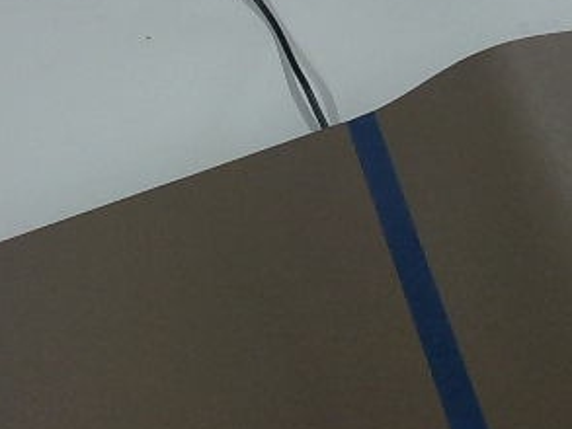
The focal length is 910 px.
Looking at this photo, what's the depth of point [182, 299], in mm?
299 millimetres
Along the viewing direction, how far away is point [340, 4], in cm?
47.6 centimetres
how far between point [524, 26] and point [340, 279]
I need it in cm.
21.4 centimetres
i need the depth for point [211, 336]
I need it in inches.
11.4 inches
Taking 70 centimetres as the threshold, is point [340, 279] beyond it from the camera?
No
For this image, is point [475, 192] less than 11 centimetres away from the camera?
No
